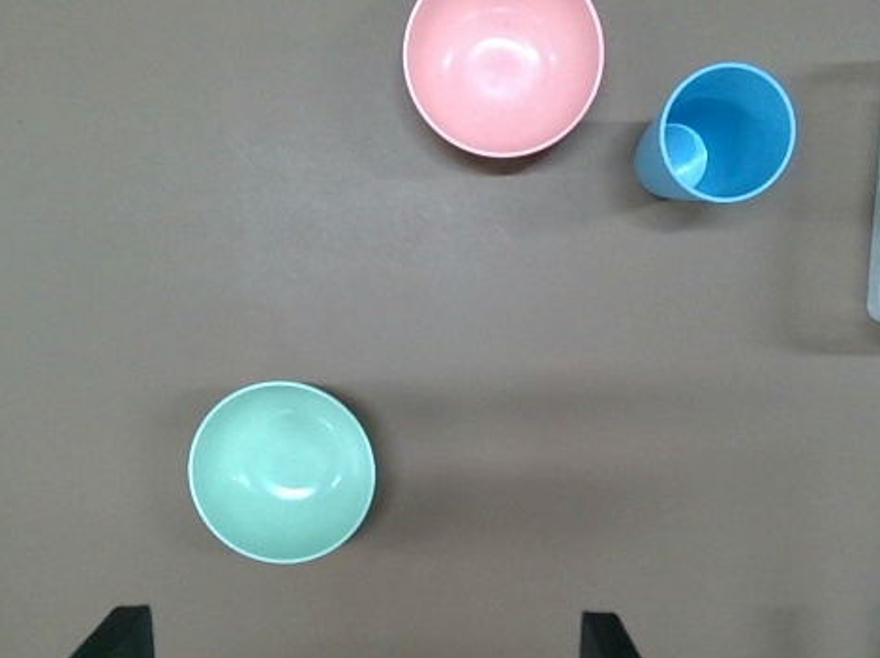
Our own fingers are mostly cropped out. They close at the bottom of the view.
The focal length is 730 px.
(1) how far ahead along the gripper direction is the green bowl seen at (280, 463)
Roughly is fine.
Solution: Roughly 40 centimeters ahead of the tips.
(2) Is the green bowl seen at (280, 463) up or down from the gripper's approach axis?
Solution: Move down.
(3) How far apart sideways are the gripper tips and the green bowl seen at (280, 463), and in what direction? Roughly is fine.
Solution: 9 centimeters to the left.
